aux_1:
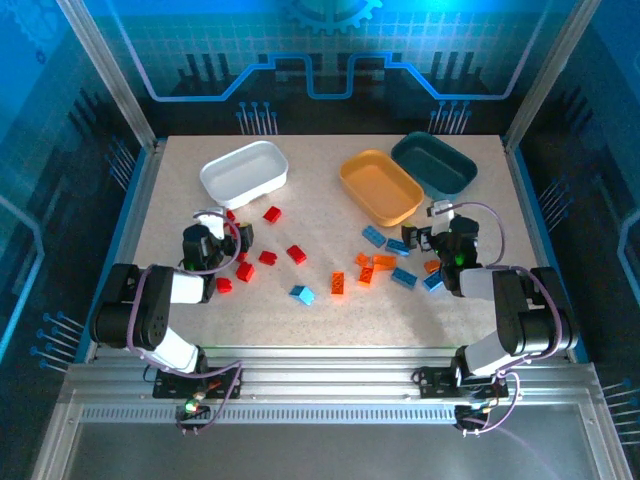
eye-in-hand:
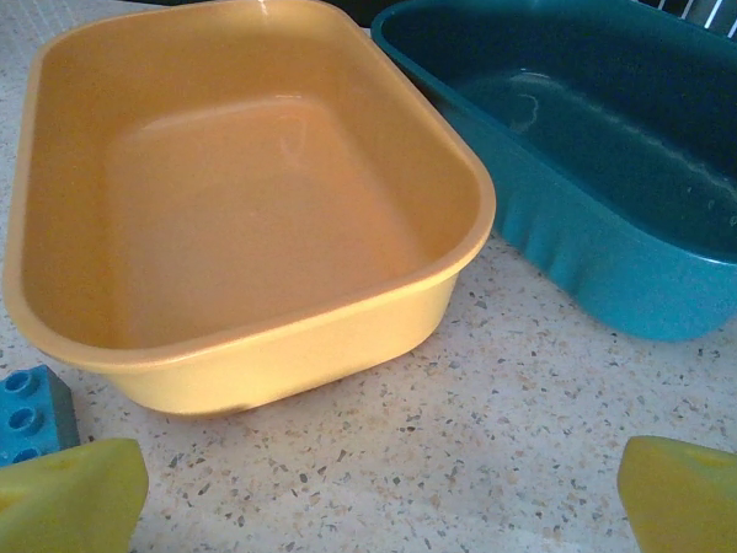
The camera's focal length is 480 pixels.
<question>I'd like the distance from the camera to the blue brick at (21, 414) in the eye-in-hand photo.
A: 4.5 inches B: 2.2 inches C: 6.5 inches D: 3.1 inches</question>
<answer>C</answer>
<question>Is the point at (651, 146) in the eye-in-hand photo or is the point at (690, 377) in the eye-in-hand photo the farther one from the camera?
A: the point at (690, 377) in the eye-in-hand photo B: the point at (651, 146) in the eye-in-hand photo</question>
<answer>B</answer>
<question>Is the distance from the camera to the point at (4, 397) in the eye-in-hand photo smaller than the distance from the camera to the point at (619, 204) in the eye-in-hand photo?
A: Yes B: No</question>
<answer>A</answer>
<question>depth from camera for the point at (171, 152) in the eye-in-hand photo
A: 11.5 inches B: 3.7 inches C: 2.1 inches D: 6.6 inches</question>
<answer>A</answer>
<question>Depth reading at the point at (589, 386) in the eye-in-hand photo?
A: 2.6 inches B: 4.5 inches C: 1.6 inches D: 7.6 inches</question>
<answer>D</answer>
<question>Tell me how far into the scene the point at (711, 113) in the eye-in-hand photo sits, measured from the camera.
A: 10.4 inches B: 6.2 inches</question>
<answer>A</answer>
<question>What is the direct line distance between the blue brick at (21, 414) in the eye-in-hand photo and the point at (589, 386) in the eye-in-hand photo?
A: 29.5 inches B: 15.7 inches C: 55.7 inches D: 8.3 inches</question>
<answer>D</answer>
